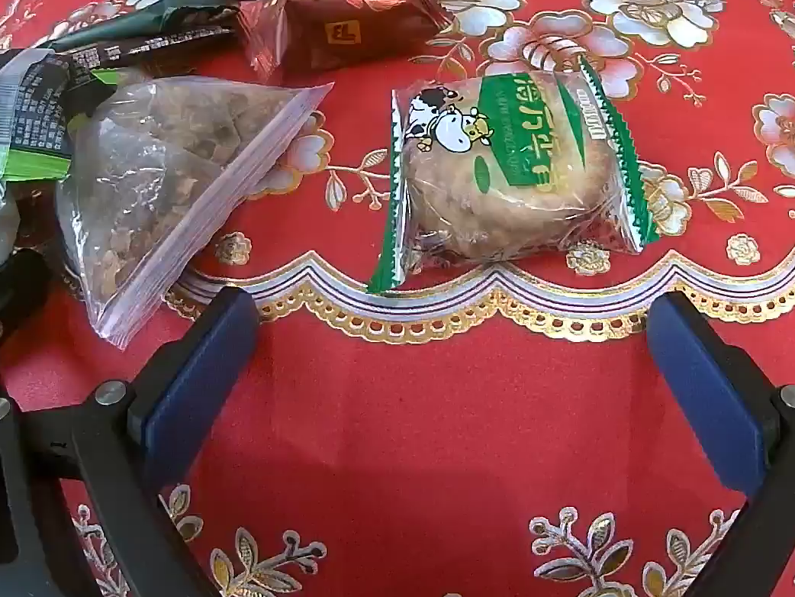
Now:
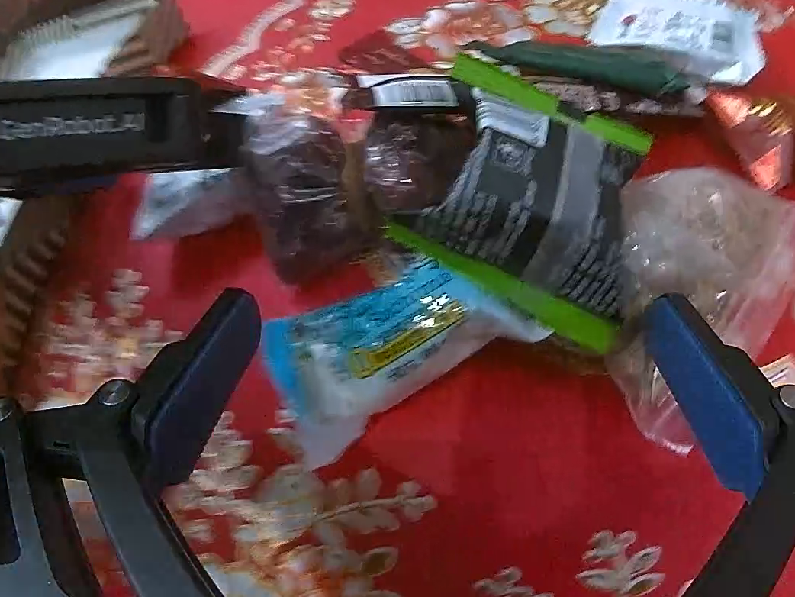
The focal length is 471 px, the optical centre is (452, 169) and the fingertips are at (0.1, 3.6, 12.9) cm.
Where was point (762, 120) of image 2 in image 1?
[271, 11]
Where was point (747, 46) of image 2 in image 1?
out of view
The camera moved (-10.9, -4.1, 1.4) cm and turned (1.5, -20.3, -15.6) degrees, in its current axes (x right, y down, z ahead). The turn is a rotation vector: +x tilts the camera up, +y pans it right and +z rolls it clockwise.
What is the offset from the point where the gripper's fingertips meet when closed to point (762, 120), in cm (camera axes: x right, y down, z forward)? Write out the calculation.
Same point in image 1: (271, 11)
Lens distortion: too large to triangulate
Depth by eye ≈ 14.8 cm
Right of the camera ≈ 11.6 cm
Down from the camera ≈ -1.9 cm
Offset = (right, down, depth) − fingertips = (11.6, -1.9, 14.8) − (0.1, 3.6, 12.9) = (11.5, -5.5, 1.9) cm
Between the fingers? no
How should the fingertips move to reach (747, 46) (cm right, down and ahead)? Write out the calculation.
Same point in image 1: out of view, so can't triangulate
Depth by eye ≈ 18.2 cm
Right of the camera ≈ 13.7 cm
Down from the camera ≈ -5.7 cm
Offset = (right, down, depth) − fingertips = (13.7, -5.7, 18.2) − (0.1, 3.6, 12.9) = (13.6, -9.3, 5.3) cm
Between the fingers? no
